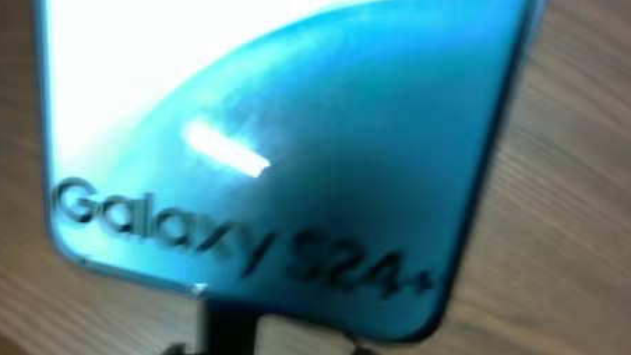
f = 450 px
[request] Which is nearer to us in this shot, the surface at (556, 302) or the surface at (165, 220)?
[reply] Going with the surface at (165, 220).
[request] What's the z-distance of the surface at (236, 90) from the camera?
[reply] Depth: 7.0 centimetres.
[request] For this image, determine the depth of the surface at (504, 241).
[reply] Depth: 25.9 centimetres.
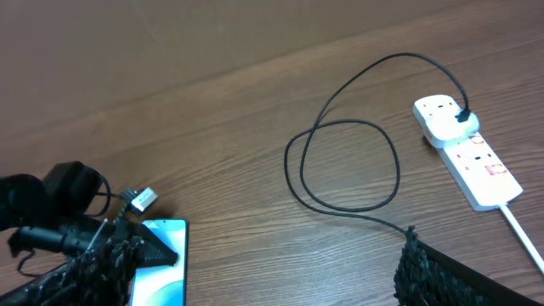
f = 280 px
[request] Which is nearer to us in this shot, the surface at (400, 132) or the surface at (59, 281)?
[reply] Going with the surface at (59, 281).
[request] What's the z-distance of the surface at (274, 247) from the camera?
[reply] Depth: 44.1 centimetres.
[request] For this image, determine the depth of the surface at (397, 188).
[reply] Depth: 44.0 centimetres.
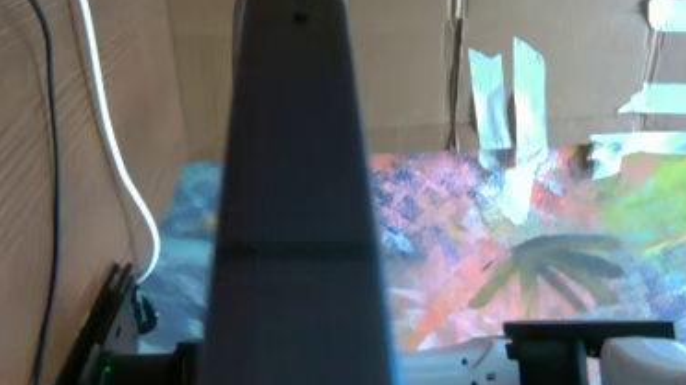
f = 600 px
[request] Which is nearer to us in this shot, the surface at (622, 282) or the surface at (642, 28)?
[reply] Going with the surface at (642, 28).
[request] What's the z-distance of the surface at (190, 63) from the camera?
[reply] Depth: 90.7 centimetres.
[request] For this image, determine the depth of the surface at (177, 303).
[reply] Depth: 99.8 centimetres.
